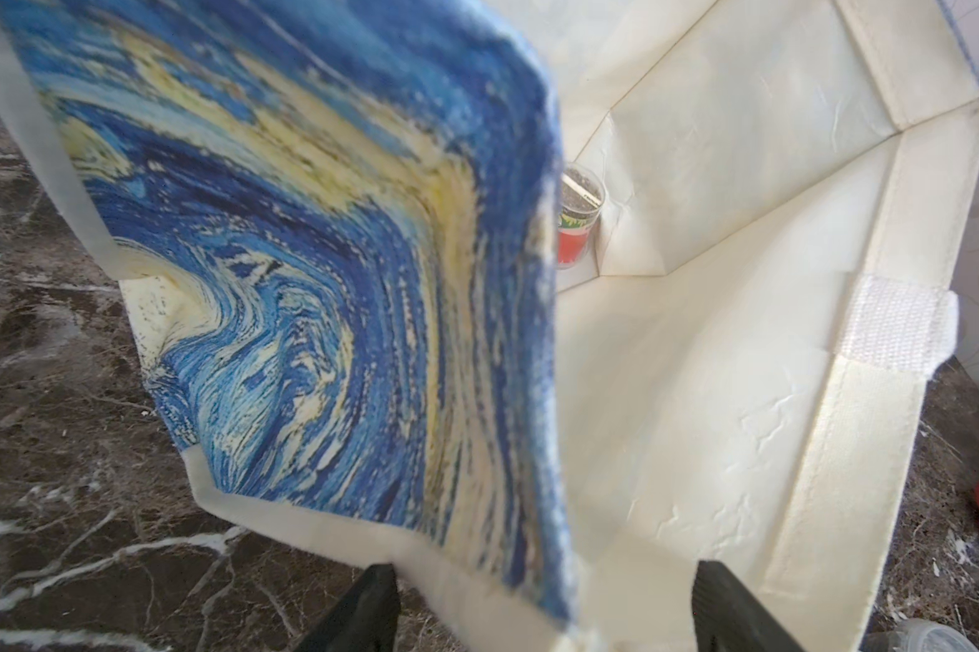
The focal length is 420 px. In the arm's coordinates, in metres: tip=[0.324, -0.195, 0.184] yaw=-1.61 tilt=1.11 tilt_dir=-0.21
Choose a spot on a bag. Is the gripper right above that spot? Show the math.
Bag: pixel (280, 161)
Spot straight below the gripper: (441, 633)
Gap right in the image ≈ -0.069 m
Gap up in the image ≈ 0.063 m
Image right, in the arm's axes = (cos(yaw), sin(yaw)) = (cos(-1.61), sin(-1.61)) = (-0.039, -0.999)
Image up, in the arm's axes = (-sin(yaw), cos(yaw)) = (0.999, -0.039)
Move = gap right × image right + gap up × image up = -0.069 × (-0.039, -0.999) + 0.063 × (0.999, -0.039) = (0.066, 0.066) m
Goal = tip + move = (0.324, -0.195) + (0.066, 0.066) = (0.390, -0.129) m
Distance to move = √(0.066² + 0.066²) = 0.093 m
Lined up (within 0.02 m)? 0.093 ≥ 0.02, so no
